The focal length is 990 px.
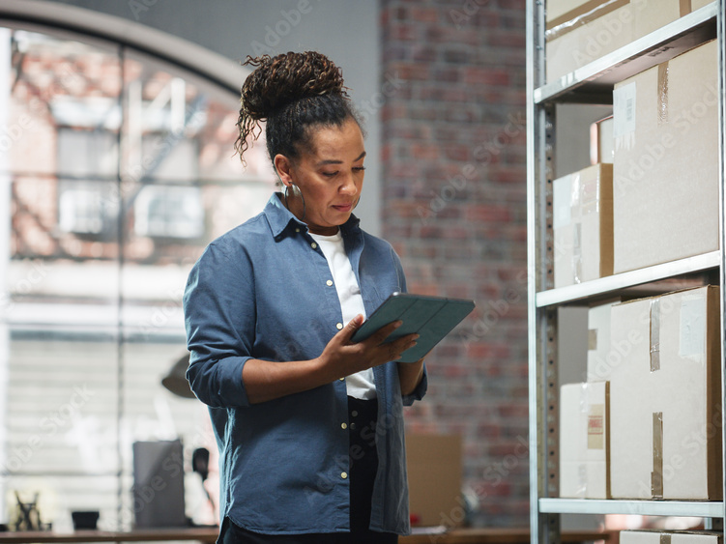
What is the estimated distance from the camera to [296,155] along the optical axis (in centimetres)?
158

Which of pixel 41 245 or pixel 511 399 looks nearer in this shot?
pixel 511 399

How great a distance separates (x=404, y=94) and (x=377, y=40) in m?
0.30

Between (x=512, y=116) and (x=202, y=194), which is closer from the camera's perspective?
(x=512, y=116)

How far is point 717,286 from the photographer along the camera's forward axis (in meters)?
1.71

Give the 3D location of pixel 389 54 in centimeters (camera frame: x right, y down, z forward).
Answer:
(12, -98, 449)

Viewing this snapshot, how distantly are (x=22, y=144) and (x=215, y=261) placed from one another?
289 inches

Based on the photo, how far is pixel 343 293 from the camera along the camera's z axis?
5.16 feet

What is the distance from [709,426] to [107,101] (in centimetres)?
710

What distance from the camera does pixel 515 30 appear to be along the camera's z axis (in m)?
4.64

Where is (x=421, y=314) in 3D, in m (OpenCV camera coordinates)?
(0.08, 0.06, 1.41)

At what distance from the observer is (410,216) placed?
441 cm

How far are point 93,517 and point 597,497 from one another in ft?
6.36

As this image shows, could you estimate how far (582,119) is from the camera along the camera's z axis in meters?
4.84

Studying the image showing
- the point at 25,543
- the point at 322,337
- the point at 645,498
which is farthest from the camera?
the point at 25,543

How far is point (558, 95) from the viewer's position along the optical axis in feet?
7.24

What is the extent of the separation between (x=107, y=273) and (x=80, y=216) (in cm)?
217

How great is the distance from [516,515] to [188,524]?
1671mm

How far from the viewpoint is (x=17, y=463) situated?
6.60m

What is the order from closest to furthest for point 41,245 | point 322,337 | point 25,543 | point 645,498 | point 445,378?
1. point 322,337
2. point 645,498
3. point 25,543
4. point 445,378
5. point 41,245

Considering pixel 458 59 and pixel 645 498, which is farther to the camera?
pixel 458 59

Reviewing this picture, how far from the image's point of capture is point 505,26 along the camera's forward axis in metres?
4.62

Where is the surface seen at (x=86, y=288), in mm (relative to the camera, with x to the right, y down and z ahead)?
(-2269, 135, 8270)
